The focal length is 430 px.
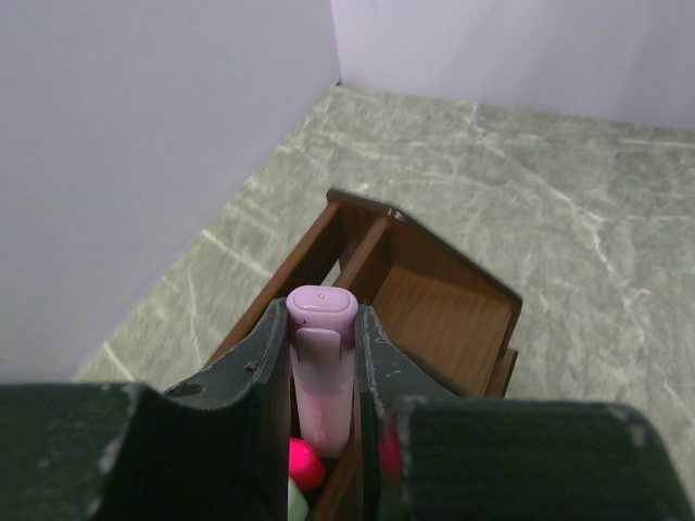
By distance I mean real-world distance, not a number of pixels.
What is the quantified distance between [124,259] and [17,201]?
104 millimetres

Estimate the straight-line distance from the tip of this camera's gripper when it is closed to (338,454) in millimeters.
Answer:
87

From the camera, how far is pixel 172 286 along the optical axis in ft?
1.376

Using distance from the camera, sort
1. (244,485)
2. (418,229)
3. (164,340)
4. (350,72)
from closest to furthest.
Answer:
(244,485)
(418,229)
(164,340)
(350,72)

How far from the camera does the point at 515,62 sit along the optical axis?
54.0 cm

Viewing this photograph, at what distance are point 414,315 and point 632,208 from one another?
299 millimetres

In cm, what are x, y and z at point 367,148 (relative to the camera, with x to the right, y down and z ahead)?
(2.7, -14.4, 53.1)

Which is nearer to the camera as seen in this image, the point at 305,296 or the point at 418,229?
the point at 305,296

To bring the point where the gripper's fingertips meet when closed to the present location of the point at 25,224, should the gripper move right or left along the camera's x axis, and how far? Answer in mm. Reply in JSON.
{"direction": "left", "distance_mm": 227}

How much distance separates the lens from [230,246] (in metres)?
0.445

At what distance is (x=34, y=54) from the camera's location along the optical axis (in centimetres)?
28.3

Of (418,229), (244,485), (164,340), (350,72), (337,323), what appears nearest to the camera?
(244,485)

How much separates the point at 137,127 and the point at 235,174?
13.9 cm

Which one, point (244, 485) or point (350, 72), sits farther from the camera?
point (350, 72)

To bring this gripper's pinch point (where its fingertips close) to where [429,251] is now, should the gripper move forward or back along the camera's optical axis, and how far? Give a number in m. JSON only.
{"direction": "forward", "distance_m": 0.114}

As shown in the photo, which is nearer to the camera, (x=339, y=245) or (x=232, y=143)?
(x=339, y=245)

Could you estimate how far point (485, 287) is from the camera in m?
0.260

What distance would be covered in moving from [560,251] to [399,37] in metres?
0.377

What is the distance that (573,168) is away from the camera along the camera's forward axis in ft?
1.525

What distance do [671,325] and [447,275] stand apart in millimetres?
209

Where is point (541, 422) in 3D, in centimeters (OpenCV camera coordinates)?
(1.5, 1.2, 3.2)

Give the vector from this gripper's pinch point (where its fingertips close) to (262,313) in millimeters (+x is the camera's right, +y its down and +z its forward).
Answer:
(-38, 9, 74)

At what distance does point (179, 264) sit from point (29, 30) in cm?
22.6

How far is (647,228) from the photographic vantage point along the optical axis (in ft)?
1.310

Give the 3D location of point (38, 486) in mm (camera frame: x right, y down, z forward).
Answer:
(-22, 16, 30)

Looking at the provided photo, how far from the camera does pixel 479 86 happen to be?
58.1cm

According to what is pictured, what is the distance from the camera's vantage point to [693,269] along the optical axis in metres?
0.365
